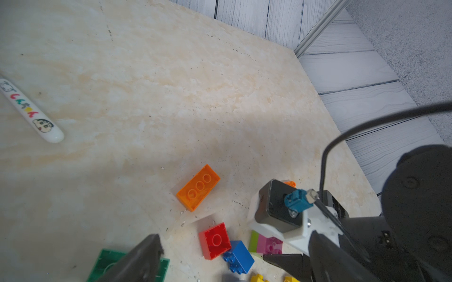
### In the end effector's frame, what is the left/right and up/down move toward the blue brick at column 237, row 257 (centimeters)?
right by 0.7; down by 11.4

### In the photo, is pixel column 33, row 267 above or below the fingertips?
below

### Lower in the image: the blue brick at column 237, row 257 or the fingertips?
the blue brick at column 237, row 257

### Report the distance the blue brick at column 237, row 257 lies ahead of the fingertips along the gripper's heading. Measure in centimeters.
5.6

